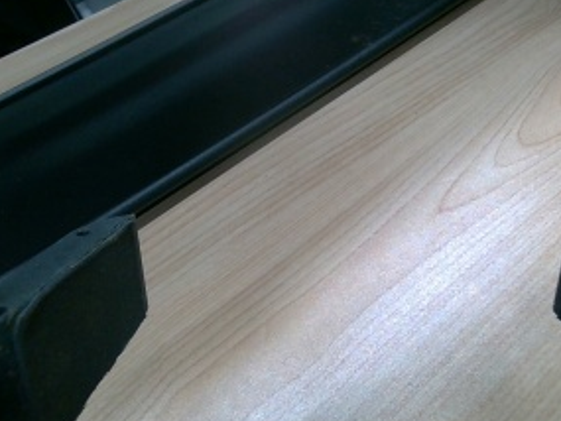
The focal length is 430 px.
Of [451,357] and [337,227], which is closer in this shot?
[451,357]

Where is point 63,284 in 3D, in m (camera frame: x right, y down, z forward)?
(-0.034, 0.012, 0.069)

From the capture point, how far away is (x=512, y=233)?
19.1 centimetres

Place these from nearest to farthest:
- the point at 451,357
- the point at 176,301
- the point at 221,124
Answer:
1. the point at 451,357
2. the point at 176,301
3. the point at 221,124

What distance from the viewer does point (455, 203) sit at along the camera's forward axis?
0.212 metres

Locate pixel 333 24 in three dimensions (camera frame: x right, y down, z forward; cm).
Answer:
(4.4, -15.5, 35.1)

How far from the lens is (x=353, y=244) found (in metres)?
0.212

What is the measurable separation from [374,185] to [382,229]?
0.032 meters

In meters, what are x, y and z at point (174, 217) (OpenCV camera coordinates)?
(-0.064, 0.004, 0.265)

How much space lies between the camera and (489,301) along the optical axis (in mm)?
172

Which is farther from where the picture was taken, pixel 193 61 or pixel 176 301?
pixel 193 61

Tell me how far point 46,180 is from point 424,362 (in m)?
0.275

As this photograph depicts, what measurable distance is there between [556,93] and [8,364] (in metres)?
0.292

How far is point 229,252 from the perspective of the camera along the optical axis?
0.762 feet

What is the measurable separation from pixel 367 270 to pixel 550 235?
83mm

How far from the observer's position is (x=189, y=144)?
0.942 ft

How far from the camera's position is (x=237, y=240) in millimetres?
237

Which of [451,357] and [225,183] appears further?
[225,183]

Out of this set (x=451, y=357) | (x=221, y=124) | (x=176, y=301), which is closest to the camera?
(x=451, y=357)

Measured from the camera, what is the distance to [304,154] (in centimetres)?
27.2

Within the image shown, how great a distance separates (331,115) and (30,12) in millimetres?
1455

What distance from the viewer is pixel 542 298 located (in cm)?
16.6

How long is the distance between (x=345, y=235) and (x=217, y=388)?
94mm
